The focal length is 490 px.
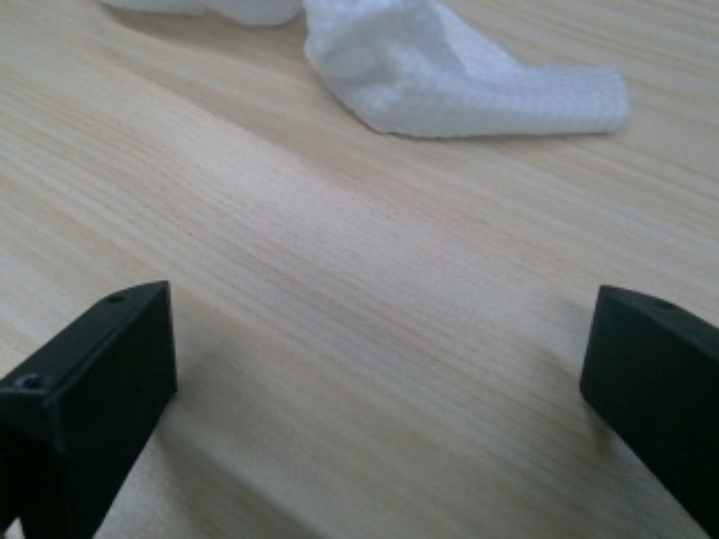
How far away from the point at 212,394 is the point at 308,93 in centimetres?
8.9

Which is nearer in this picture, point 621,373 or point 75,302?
point 621,373

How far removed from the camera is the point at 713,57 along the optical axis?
15.6 centimetres

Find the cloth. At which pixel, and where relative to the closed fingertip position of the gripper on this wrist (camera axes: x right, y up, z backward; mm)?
(450,68), offset (21, 58, -13)

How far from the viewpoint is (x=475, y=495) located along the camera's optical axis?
0.302 ft

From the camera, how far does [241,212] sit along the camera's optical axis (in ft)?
0.39

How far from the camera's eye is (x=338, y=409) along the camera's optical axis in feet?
0.32

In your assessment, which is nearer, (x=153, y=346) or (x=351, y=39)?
(x=153, y=346)

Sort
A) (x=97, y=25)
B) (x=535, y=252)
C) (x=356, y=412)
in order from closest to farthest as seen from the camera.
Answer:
1. (x=356, y=412)
2. (x=535, y=252)
3. (x=97, y=25)

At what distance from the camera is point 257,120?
5.28 inches

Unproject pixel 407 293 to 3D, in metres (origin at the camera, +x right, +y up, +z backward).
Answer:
(0.011, -0.005, -0.111)

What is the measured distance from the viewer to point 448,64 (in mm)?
126

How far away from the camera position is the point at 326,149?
0.13m

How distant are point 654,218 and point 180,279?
0.12m

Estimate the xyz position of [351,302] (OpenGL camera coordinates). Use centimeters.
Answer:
(-0.2, -0.7, -10.9)

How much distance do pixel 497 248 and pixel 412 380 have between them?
39 millimetres

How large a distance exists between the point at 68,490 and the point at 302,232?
0.07 m

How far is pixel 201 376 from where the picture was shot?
0.325ft
